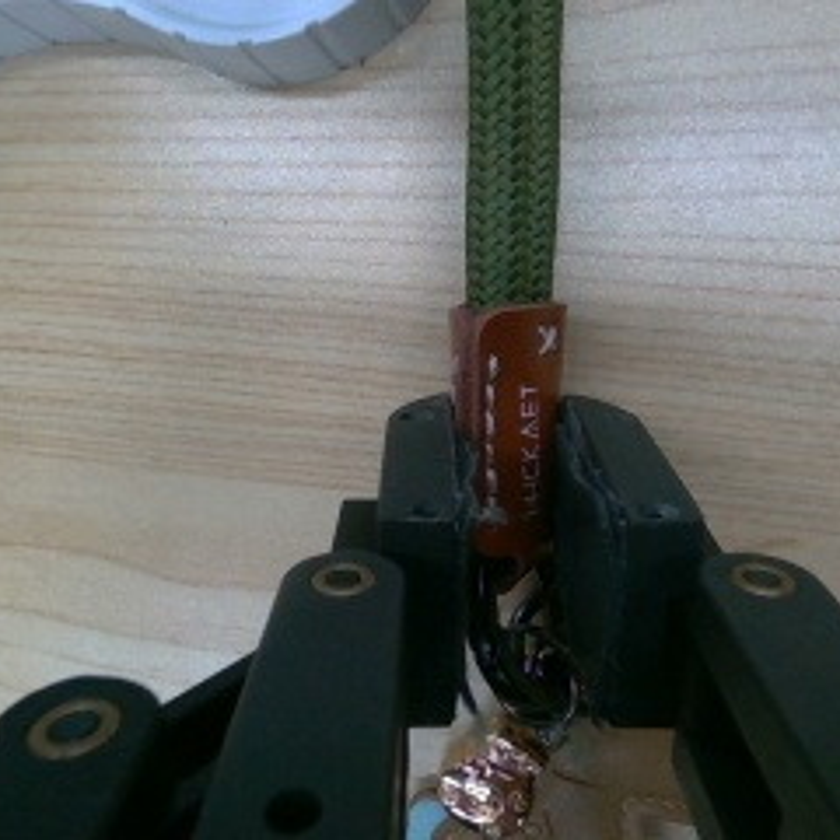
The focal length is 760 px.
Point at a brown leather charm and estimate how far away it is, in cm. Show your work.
Pixel: (505, 341)
Edge pixels: (509, 309), (509, 558)
Size in pixels = 558 - 309 = 249 px
True size: about 3.0 cm
Depth = focal length * true size / size in pixels = 760 * 3.0 / 249 = 9.2 cm
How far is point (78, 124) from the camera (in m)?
0.124
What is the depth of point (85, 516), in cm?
13.4
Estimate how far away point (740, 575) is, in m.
0.072
